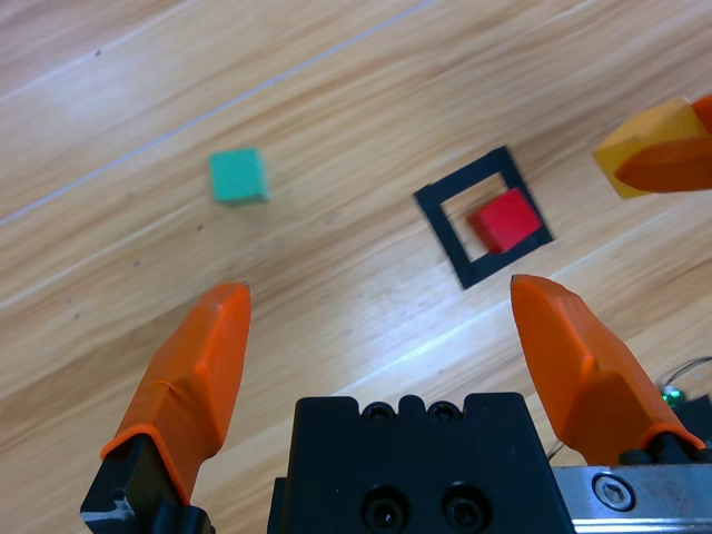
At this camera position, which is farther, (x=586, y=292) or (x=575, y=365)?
(x=586, y=292)

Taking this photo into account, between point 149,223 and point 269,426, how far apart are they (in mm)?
218

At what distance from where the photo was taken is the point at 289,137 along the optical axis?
40.7 centimetres

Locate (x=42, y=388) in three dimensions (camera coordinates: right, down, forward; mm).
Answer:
(-285, 108, 396)

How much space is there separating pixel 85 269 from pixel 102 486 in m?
0.388

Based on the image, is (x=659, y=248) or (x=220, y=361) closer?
(x=220, y=361)

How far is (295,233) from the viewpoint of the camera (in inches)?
16.01

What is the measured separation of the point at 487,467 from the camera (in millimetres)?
66

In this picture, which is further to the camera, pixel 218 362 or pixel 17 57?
pixel 17 57

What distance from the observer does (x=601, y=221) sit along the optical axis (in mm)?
418

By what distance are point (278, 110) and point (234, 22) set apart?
0.302ft

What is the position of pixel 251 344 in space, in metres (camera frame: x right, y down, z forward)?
(-0.095, 0.068, 0.404)

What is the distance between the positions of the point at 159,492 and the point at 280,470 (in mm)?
357

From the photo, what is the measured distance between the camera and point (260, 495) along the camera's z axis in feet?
1.324

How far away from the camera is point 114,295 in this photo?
39.9 centimetres

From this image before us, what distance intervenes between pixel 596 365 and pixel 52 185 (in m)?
0.459

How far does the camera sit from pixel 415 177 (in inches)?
16.20

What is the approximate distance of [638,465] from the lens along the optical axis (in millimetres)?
70

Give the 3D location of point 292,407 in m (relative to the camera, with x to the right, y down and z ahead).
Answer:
(-0.058, 0.127, 0.405)

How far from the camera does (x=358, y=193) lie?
409 millimetres

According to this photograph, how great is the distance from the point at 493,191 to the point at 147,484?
394mm
